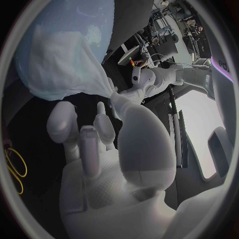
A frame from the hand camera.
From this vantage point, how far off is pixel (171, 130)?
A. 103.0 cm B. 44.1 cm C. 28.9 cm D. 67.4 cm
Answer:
B.
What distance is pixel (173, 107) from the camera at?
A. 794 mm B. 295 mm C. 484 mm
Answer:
C.
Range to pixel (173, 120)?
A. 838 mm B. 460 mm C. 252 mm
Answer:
B.
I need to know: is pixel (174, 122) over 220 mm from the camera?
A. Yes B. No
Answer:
A.
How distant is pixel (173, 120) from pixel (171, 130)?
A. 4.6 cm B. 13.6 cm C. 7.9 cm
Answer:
C.
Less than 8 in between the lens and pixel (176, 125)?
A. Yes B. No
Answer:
B.
